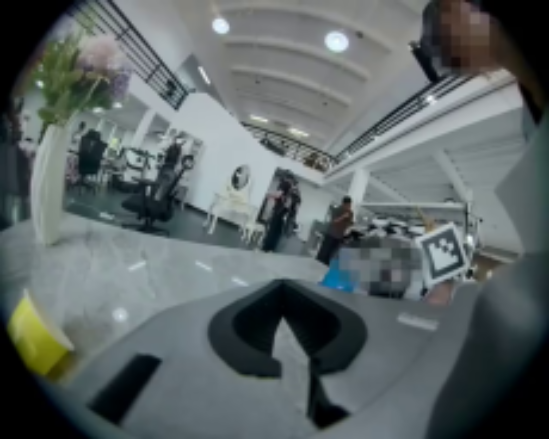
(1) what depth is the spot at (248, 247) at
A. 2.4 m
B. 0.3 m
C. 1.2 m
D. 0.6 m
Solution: A
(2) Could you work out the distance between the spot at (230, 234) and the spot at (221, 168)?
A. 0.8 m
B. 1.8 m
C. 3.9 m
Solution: B
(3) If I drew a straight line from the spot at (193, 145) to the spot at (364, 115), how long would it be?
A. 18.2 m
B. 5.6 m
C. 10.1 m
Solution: B
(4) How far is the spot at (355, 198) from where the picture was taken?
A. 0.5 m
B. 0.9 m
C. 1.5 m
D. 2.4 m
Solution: D
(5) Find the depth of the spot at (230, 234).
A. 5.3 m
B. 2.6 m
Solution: B
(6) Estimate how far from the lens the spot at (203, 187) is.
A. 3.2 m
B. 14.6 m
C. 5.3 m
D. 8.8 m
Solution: A
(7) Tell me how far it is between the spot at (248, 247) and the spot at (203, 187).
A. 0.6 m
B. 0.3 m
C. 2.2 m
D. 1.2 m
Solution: C
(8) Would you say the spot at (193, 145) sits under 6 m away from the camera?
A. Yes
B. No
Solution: A
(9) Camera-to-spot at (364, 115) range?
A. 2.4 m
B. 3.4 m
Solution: B
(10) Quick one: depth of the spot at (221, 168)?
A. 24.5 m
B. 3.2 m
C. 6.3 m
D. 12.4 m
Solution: B
